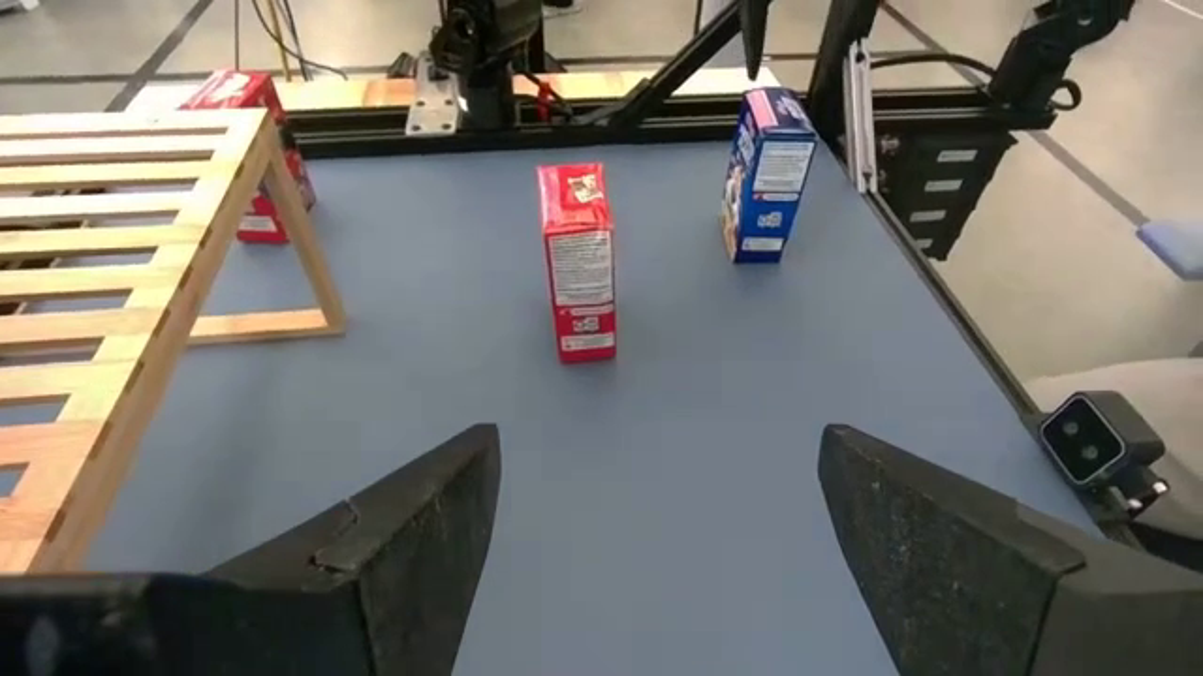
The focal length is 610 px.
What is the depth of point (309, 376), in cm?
42.1
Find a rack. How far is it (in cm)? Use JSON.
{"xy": [170, 169], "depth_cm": 29.6}
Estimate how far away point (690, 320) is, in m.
0.47
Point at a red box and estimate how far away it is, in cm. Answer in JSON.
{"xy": [574, 203], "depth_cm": 36.2}
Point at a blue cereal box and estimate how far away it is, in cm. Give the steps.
Position in the image: (775, 134)
Edges: (749, 261), (786, 88)
Span in the image = √((786 − 749)² + (261 − 88)²) = 177 px
Actual span ≈ 13.5 cm
Distance = focal length × actual span ÷ span in the image = 610 × 13.5 ÷ 177 = 46.5 cm
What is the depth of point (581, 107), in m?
0.66
